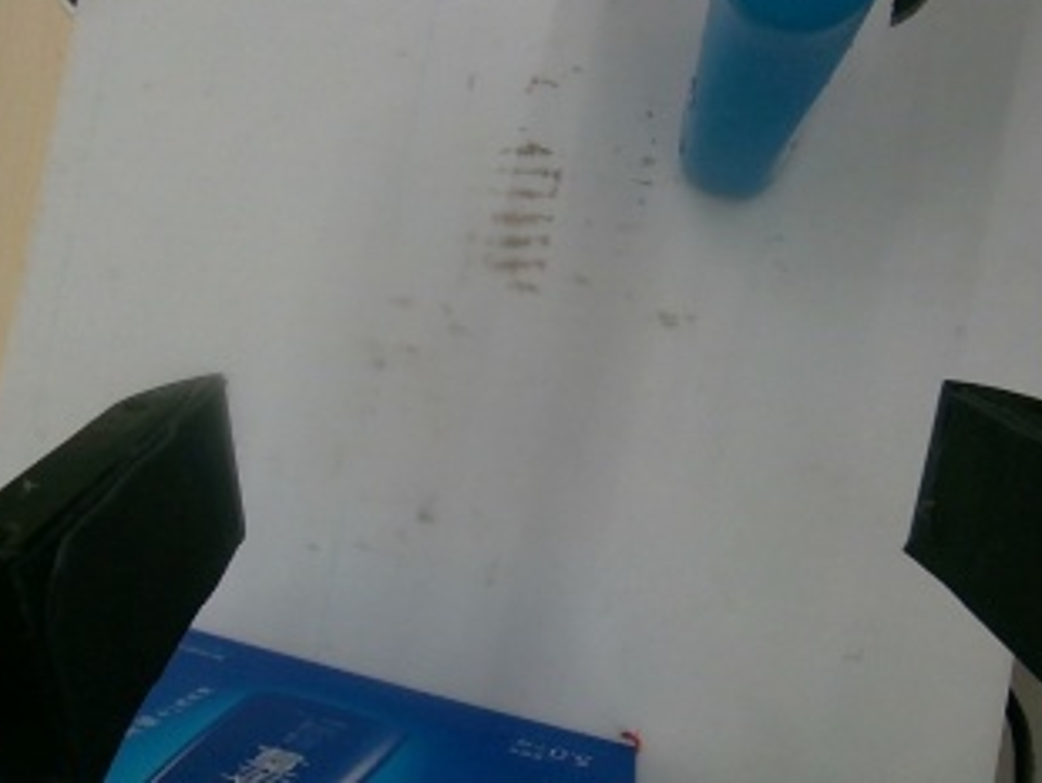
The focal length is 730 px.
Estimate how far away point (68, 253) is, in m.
0.39
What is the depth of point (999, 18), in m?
0.32
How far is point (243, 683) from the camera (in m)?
0.30
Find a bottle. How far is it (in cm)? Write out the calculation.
Position in the image: (768, 85)
Edges: (703, 29), (816, 95)
Apparent size = sqrt((816 - 703)^2 + (95 - 29)^2) = 131 px
Physical size: about 4.3 cm
Distance from the camera = focal length * physical size / apparent size = 730 * 4.3 / 131 = 24.0 cm
